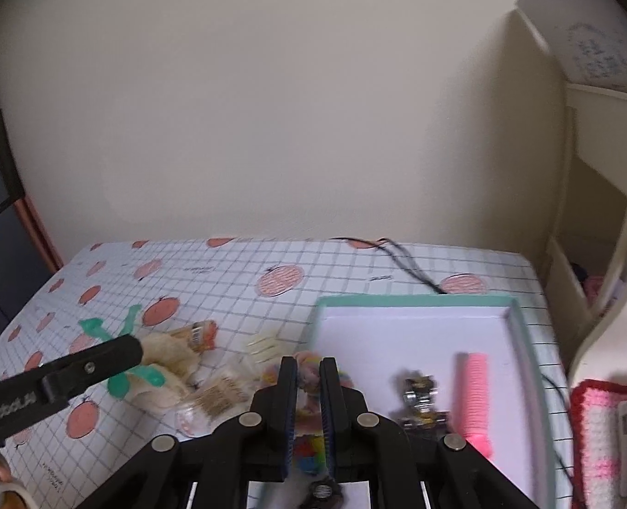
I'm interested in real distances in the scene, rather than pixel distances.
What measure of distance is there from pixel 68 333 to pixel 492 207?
828mm

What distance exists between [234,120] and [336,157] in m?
0.206

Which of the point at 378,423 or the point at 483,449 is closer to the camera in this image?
the point at 378,423

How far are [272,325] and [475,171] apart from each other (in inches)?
15.36

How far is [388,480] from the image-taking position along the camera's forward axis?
4.8 centimetres

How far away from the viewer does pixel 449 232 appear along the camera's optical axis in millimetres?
467

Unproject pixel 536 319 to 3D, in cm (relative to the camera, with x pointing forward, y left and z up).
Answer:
(25.8, -27.2, -6.8)

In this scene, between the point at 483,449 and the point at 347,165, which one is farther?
the point at 347,165

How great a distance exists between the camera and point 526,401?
7.11 inches

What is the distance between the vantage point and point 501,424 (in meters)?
0.173

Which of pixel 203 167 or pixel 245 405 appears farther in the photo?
pixel 203 167

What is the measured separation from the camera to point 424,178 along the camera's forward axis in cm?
43.4

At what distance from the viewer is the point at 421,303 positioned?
28.9 centimetres

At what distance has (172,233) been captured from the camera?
712mm

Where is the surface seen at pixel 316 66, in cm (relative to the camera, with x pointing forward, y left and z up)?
(38.2, -0.8, 30.4)

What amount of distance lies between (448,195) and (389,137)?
0.137 meters

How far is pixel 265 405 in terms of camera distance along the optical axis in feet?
0.276

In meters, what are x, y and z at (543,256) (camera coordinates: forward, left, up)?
(0.402, -0.431, 0.014)

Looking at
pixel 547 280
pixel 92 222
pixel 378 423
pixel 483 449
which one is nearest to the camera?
pixel 378 423

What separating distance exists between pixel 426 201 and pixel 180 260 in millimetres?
473

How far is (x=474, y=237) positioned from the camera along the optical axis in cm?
45.2

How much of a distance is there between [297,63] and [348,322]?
1.323 feet

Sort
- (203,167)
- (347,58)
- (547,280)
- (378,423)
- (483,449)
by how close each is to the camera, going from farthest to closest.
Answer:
(203,167), (547,280), (347,58), (483,449), (378,423)
